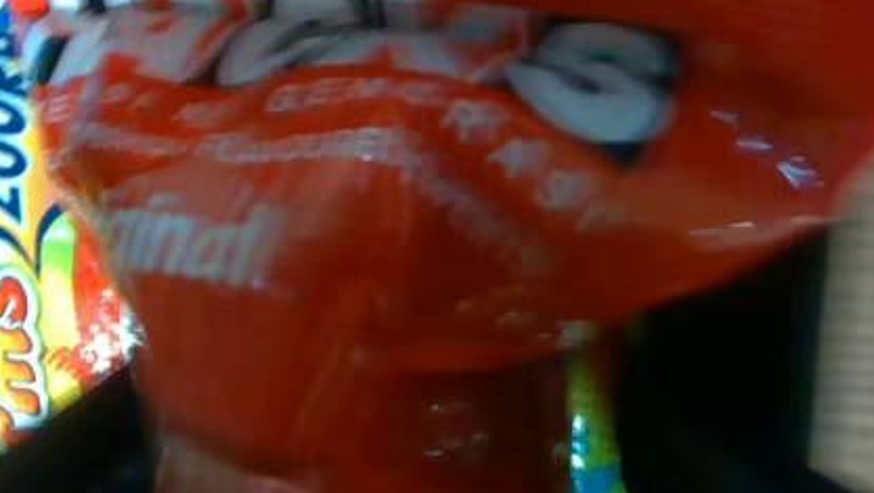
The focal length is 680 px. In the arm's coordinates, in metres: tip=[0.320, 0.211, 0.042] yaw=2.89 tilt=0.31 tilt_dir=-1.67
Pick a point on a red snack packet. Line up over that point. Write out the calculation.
Red snack packet: at (510, 78)
Going straight down, the gripper lands at: (379, 399)
Gap right in the picture ≈ 0.015 m
Gap up in the picture ≈ 0.044 m
Picture right, in the arm's axes = (cos(yaw), sin(yaw)) = (cos(2.89), sin(2.89)) = (-0.969, 0.249)
Picture up, in the arm's axes = (-sin(yaw), cos(yaw)) = (-0.249, -0.969)
Move = gap right × picture right + gap up × picture up = 0.015 × (-0.969, 0.249) + 0.044 × (-0.249, -0.969) = (-0.025, -0.039) m
Goal = tip + move = (0.320, 0.211) + (-0.025, -0.039) = (0.295, 0.172) m
Length of the move = √((-0.025)² + (-0.039)²) = 0.046 m
Already lined up (within 0.02 m)? 0.046 ≥ 0.02, so no
